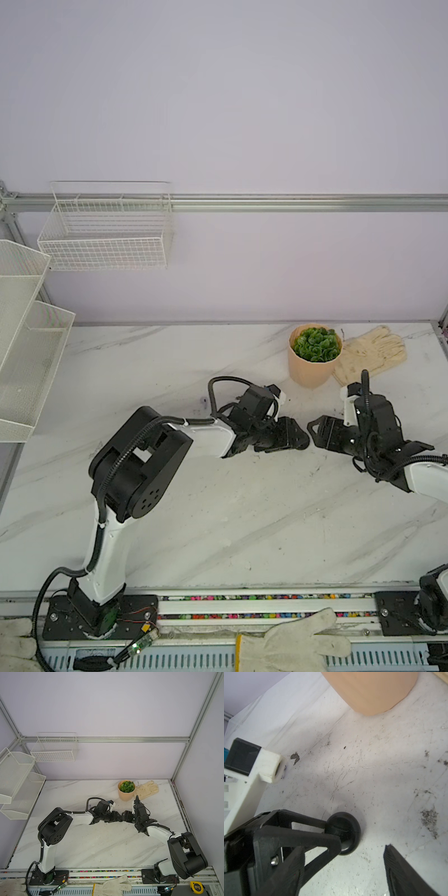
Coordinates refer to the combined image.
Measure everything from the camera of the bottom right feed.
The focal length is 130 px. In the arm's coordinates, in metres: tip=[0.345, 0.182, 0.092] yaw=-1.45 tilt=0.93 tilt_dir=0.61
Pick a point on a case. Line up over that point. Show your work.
Case: at (346, 827)
Spot straight below the gripper: (374, 840)
Error right in the image ≈ -0.027 m
Error up in the image ≈ 0.015 m
Image right, in the arm's axes = (cos(yaw), sin(yaw)) = (cos(-1.45), sin(-1.45)) = (0.121, -0.993)
Image up, in the arm's axes = (-sin(yaw), cos(yaw)) = (0.993, 0.121)
Move = error right · image right + error up · image up = -0.027 · (0.121, -0.993) + 0.015 · (0.993, 0.121) = (0.012, 0.029) m
New position = tip + move = (0.345, 0.182) + (0.012, 0.029) = (0.357, 0.211) m
Distance to move = √(0.012² + 0.029²) = 0.031 m
Lined up to begin with (within 0.02 m)? 0.031 ≥ 0.02, so no
